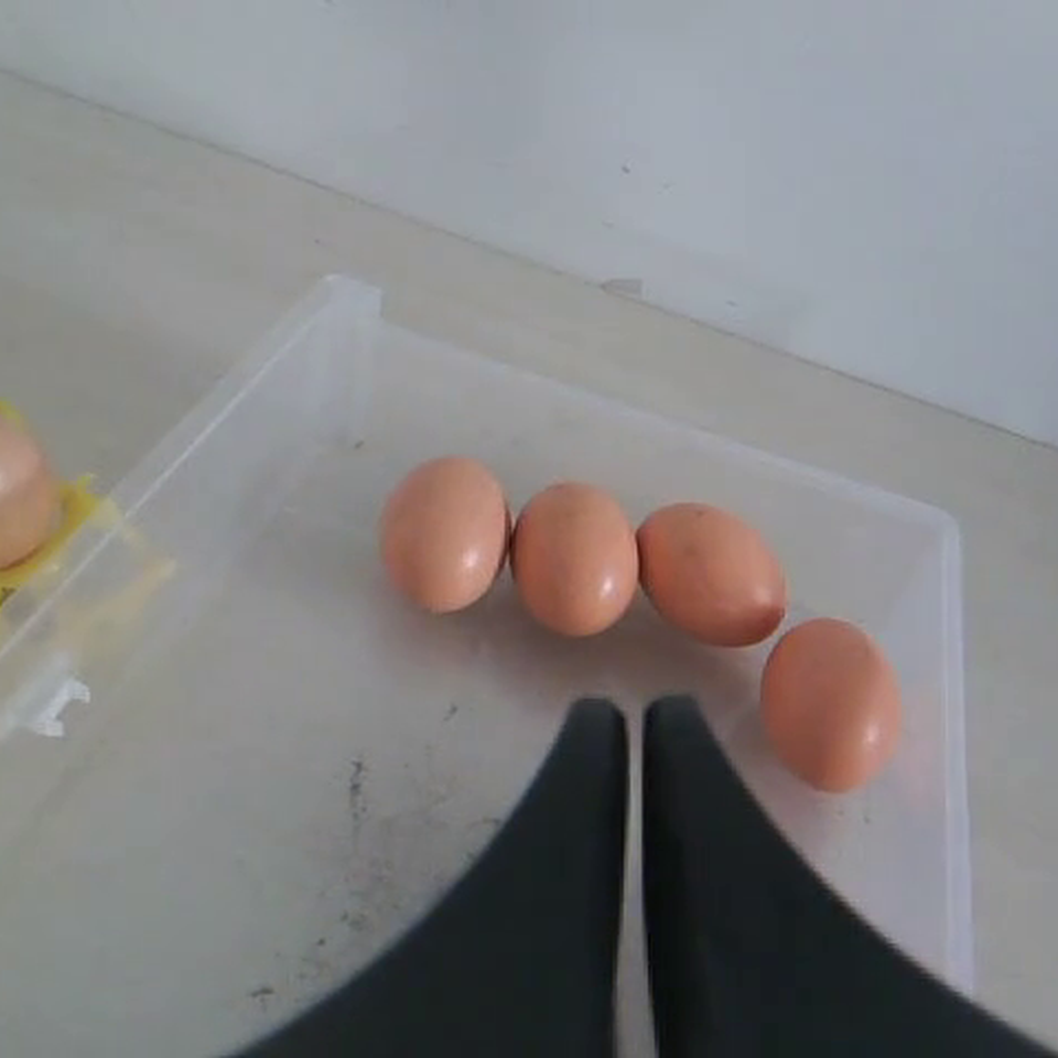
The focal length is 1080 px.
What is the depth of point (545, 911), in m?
0.077
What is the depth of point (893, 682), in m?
0.340
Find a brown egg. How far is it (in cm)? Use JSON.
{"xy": [827, 682], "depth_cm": 33.3}
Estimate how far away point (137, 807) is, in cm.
29.9
